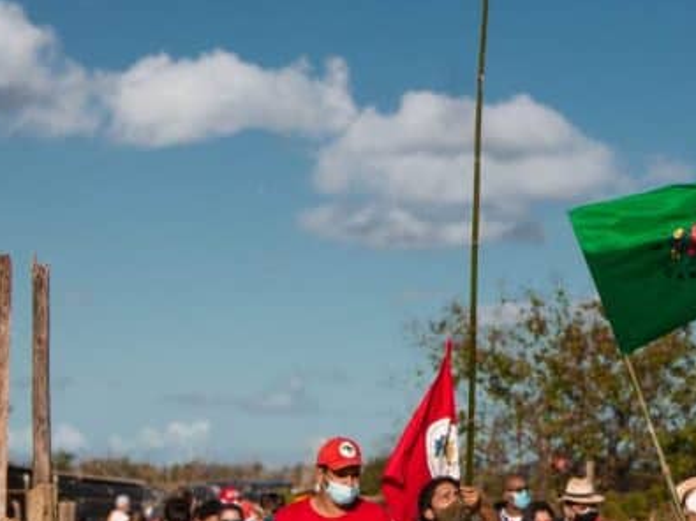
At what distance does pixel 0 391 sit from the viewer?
867 centimetres

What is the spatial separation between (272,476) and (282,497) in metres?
52.9

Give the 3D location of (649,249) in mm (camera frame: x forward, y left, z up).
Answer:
(12395, -1954, 75)

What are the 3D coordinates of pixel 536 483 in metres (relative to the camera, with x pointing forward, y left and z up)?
(30.49, -3.00, -3.55)

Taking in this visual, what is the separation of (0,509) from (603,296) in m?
4.90

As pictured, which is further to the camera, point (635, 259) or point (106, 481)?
point (106, 481)

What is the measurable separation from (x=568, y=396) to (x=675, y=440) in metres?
1.84

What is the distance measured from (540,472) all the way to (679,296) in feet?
60.1

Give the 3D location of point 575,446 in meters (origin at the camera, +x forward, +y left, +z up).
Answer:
(29.98, -3.56, -2.92)

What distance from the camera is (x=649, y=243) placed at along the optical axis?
12.4m

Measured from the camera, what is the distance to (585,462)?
97.4 feet

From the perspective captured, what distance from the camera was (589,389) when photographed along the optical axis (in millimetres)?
30179

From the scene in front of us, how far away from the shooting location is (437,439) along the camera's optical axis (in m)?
12.7

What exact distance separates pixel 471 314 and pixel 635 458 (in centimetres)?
2021

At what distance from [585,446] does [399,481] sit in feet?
58.1

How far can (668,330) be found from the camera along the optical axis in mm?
12608

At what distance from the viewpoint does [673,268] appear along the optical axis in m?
12.5

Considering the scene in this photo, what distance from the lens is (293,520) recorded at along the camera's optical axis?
989cm

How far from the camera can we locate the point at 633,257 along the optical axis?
12372 millimetres
